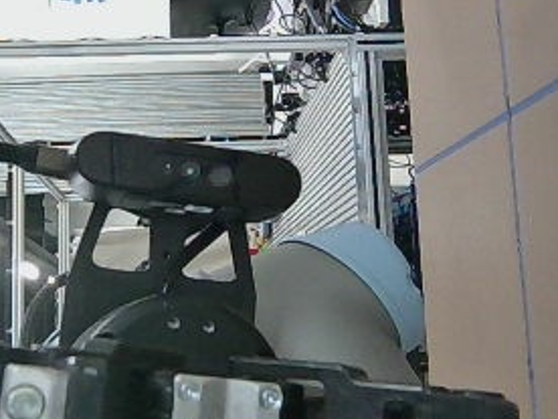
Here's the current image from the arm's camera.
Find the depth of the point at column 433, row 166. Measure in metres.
1.327
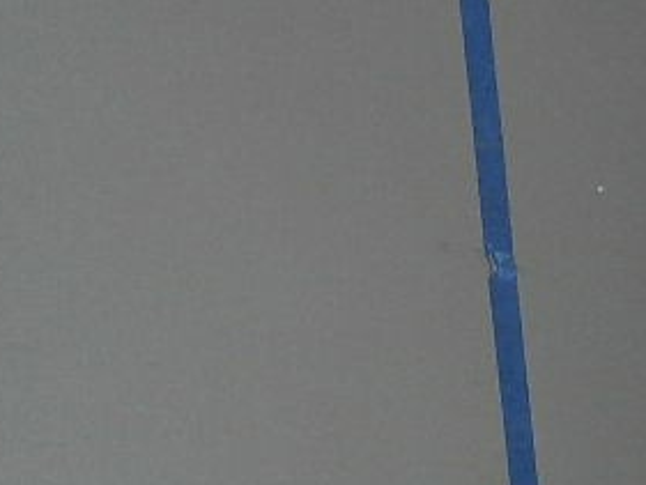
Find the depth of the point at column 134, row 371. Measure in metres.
0.387
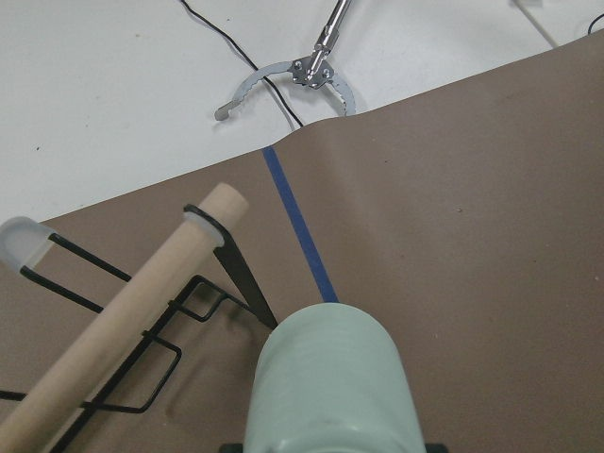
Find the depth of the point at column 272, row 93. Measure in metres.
0.531
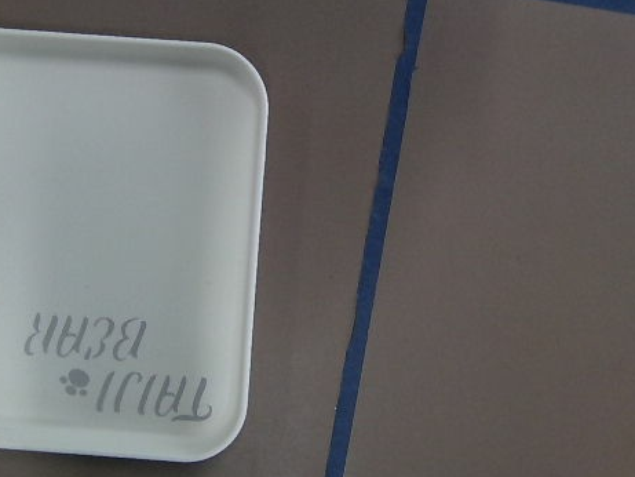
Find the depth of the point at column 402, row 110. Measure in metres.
0.344
